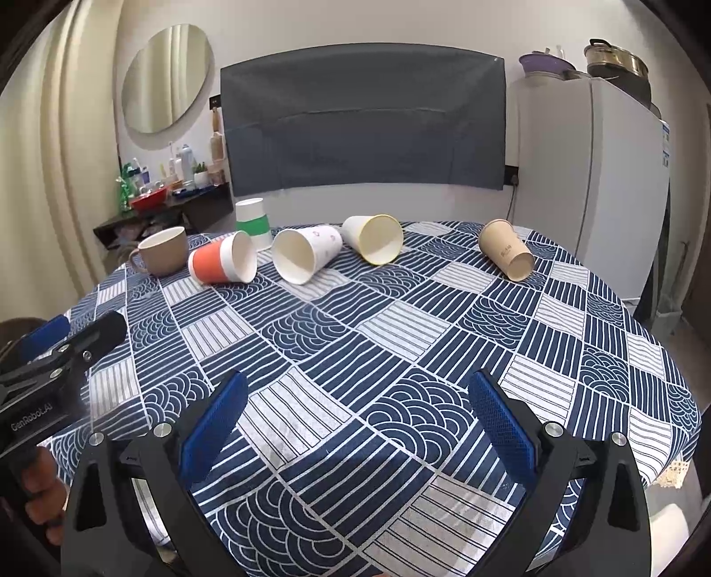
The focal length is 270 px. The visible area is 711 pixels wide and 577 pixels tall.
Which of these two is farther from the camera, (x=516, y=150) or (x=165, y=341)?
(x=516, y=150)

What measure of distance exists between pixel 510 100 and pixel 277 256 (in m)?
1.136

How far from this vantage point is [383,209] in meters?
1.070

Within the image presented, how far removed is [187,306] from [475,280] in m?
0.402

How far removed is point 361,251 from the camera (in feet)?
1.260

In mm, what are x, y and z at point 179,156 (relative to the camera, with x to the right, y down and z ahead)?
(-785, -625, 927)

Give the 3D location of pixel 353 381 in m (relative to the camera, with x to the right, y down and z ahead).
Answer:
(0.000, 0.072, 0.221)

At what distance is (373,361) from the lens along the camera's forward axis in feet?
0.792

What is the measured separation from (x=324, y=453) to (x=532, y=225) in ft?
3.577

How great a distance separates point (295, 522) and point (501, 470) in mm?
138

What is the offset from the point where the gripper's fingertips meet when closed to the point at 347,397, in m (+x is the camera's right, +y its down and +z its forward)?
(-0.007, 0.044, 0.078)

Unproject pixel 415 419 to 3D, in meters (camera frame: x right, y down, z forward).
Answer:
(0.045, 0.092, 0.185)

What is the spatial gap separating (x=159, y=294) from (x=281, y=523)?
39.1 centimetres

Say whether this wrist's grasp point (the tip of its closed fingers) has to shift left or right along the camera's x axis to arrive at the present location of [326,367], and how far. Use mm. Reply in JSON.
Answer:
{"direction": "left", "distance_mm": 26}

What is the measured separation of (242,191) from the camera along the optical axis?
1055 millimetres

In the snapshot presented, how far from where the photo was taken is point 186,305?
329 mm

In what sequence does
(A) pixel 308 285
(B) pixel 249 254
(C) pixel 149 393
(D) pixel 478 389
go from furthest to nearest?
(B) pixel 249 254 → (A) pixel 308 285 → (C) pixel 149 393 → (D) pixel 478 389

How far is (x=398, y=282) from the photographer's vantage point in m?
0.359

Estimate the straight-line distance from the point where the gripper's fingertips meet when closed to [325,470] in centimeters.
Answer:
8.5

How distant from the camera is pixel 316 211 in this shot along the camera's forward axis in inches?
42.94

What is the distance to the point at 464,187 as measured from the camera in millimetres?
997

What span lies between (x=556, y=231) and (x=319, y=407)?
0.945 metres

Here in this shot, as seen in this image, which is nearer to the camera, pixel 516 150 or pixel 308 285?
pixel 308 285

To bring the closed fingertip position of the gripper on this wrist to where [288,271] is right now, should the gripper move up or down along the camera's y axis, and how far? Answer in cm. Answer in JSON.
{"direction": "up", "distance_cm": 6.9}

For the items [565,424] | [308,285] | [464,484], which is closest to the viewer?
[464,484]

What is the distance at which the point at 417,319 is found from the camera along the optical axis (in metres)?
0.289

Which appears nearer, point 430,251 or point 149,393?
point 149,393
